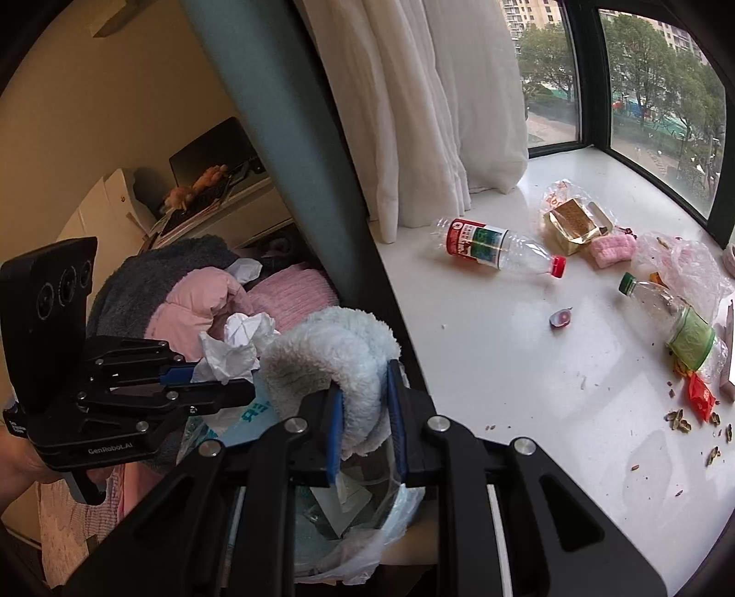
- Camera distance of pixel [259, 217]? (in cm)
- 69 cm, roughly.
- please estimate depth for pixel [152, 313]
(in cm)
- About 37 cm.
- Estimate the camera's range to pixel [456, 307]. (in cm)
- 38 cm or so.
- For pixel [602, 300] and pixel [344, 276], whose distance to the camera is larger?
- Pixel [344, 276] is more distant.
- Depth reading at pixel [442, 104]? (in cm)
- 34 cm, roughly.
